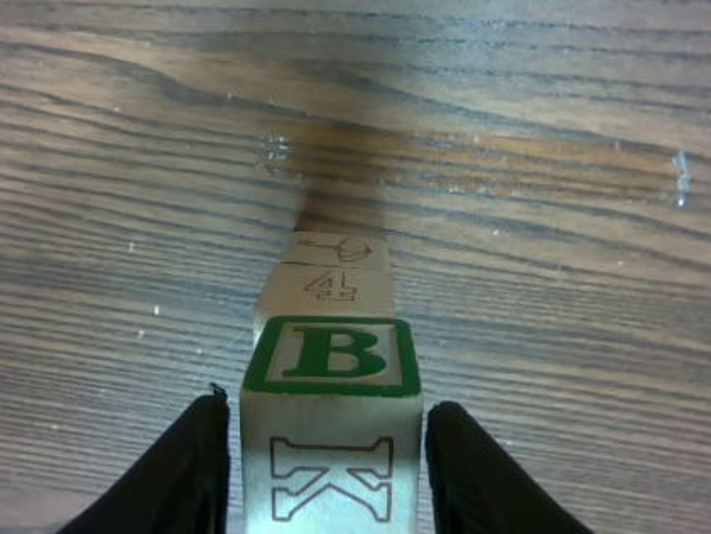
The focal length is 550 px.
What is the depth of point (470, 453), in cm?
7.3
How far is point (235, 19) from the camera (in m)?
0.158
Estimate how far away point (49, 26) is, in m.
0.160
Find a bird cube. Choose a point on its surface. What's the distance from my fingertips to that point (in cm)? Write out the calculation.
Where the fingertips would meet: pixel (341, 428), depth ≈ 9.5 cm
Bird cube: pixel (331, 404), depth ≈ 8.9 cm
Forward = object depth - fingertip depth = 8.9 - 9.5 = -0.6 cm
Right of the fingertips ≈ -0.2 cm
Down from the fingertips ≈ -0.6 cm
Straight-line distance = √(forward² + right² + down²) = √((-0.6)² + (-0.2)² + (-0.6)²) = 0.9 cm
